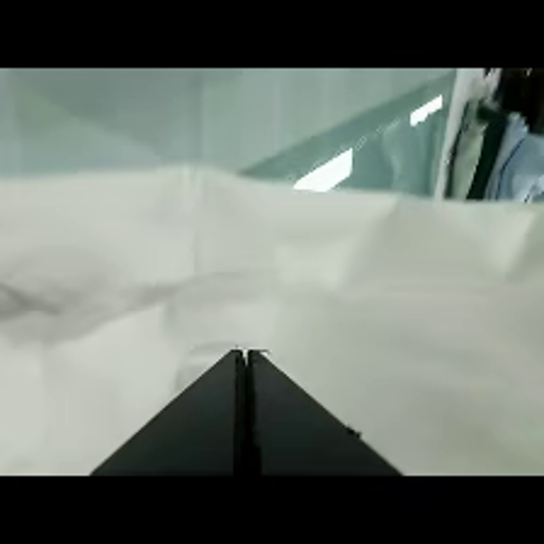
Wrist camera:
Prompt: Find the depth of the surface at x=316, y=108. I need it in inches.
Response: ~13.0 inches.

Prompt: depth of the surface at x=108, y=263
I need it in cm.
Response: ~22.2 centimeters.

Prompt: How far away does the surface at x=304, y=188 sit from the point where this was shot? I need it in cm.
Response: ~35.1 centimeters.

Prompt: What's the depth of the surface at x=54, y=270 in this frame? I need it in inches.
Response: ~7.9 inches.

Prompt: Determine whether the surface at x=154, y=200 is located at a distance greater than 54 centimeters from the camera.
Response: No.

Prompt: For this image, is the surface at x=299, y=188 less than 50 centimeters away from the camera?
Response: Yes.

